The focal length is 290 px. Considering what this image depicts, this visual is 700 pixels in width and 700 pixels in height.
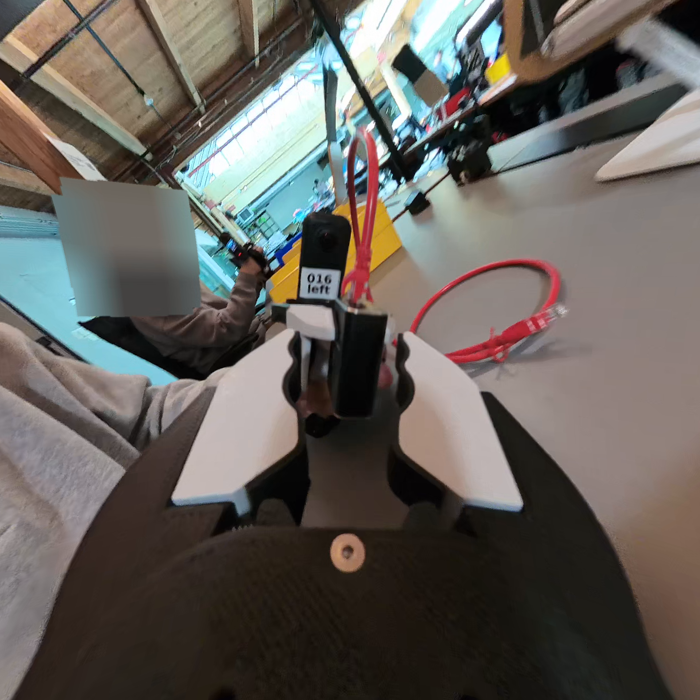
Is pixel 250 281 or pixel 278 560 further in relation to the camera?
pixel 250 281

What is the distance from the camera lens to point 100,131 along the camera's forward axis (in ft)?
13.427

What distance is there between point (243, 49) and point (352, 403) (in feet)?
23.088

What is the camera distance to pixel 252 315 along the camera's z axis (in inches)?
41.76

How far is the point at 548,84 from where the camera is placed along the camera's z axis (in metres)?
1.616

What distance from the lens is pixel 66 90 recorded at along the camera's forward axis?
116.14 inches

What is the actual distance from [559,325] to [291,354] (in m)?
0.204

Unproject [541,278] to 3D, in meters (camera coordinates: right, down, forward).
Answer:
(0.173, -0.064, 0.266)

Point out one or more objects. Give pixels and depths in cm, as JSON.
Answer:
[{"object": "switch", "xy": [360, 360], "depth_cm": 14.7}, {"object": "white board", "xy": [651, 152], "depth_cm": 29.3}, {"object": "grey sleeve", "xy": [212, 322], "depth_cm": 103.6}]

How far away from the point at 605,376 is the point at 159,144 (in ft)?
22.180

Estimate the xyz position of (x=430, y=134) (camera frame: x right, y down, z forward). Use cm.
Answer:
(67.5, -181.7, 247.9)

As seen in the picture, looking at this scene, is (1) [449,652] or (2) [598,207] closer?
(1) [449,652]

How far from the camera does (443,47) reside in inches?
189.60

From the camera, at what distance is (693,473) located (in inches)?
4.69

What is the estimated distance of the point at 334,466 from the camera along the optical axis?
0.254 meters

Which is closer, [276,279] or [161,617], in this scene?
[161,617]

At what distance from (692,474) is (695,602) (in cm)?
4.6

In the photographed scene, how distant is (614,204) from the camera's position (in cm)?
27.7
